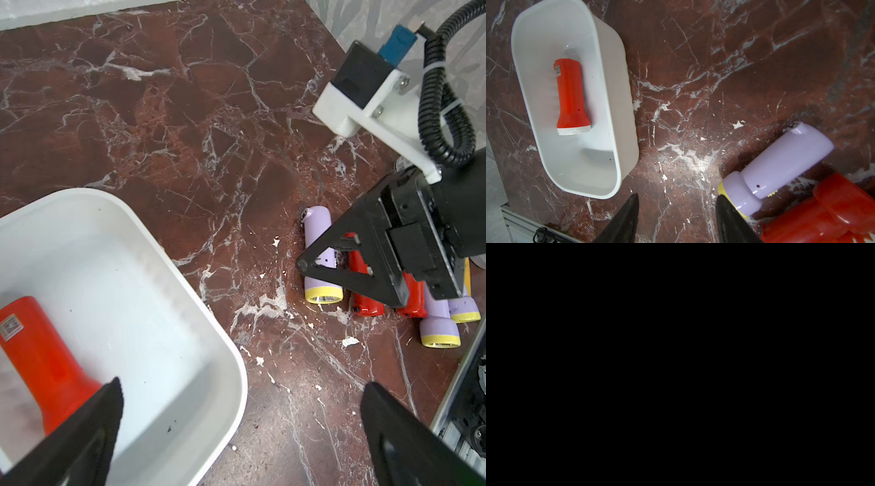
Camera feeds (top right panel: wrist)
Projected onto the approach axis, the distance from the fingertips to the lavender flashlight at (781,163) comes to 2.0 inches.
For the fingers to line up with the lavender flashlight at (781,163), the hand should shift 4.4 inches right.
